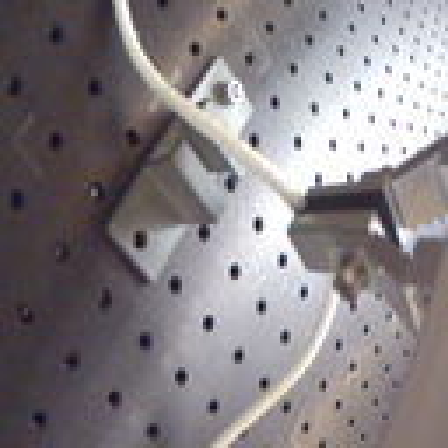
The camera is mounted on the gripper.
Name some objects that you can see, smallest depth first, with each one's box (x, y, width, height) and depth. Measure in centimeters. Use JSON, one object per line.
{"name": "gray metal bracket", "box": [108, 60, 144, 220], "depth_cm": 15.2}
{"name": "metal bolt", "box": [224, 77, 21, 28], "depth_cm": 18.2}

